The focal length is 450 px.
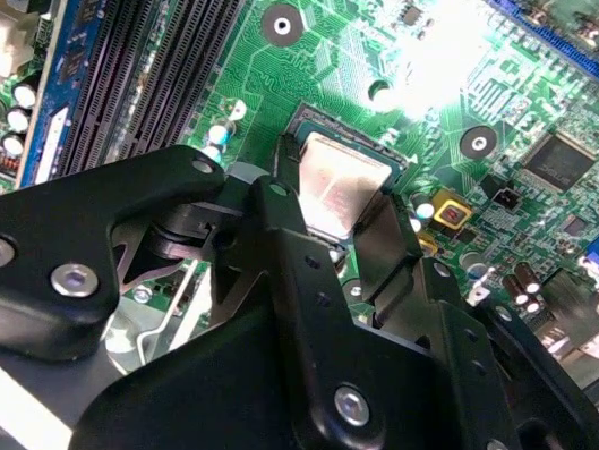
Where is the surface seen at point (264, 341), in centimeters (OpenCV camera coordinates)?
(-0.6, 1.9, 7.5)

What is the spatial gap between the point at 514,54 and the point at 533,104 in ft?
0.061

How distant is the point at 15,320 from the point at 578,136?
166mm

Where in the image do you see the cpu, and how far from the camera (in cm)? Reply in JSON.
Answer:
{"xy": [339, 176], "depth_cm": 15.0}

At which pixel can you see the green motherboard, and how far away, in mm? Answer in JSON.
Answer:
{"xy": [308, 52], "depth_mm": 133}

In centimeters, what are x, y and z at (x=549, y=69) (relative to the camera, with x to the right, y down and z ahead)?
(7.7, -4.8, 13.7)

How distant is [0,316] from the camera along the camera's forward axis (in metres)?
0.059

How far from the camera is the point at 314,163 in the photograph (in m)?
0.147

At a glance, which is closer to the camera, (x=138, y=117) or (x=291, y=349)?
(x=291, y=349)

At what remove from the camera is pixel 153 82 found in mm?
134

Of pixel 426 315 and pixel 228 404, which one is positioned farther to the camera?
pixel 426 315

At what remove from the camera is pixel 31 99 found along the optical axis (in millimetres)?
127

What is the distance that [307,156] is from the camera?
14.5 centimetres

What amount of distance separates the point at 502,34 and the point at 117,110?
11.8 centimetres

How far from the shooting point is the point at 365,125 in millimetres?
147

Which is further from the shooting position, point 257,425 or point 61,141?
point 61,141

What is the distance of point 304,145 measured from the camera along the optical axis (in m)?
0.143

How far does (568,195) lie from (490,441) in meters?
0.121

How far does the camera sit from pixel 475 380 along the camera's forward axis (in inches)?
3.32
